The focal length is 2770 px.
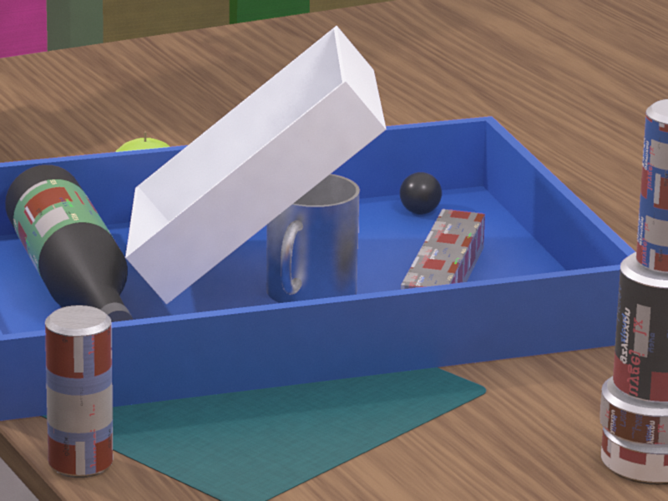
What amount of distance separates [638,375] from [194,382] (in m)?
0.398

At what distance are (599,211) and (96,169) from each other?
0.513 metres

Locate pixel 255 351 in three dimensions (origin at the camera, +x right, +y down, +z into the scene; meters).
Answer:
(-0.068, 0.088, 2.397)

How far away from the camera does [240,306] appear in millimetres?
2566

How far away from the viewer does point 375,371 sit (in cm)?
244.2

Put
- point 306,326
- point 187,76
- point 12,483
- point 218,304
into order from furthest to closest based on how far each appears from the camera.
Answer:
1. point 12,483
2. point 187,76
3. point 218,304
4. point 306,326

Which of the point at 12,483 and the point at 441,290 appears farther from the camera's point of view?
the point at 12,483

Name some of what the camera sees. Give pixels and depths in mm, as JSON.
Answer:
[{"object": "box", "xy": [448, 250], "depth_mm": 2601}, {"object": "bin", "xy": [261, 173], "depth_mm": 2434}]

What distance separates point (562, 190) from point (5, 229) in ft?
1.787

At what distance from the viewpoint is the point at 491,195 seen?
2.831 metres

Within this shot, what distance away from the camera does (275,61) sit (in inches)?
126.46

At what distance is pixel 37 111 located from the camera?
3.042 metres

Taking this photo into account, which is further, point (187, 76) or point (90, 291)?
point (187, 76)

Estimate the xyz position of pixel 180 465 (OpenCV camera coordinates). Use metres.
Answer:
(-0.126, 0.177, 2.278)

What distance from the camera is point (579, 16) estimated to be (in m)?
3.389

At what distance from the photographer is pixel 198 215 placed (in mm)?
2443

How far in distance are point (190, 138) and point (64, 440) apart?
78.8cm

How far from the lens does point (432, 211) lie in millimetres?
2788
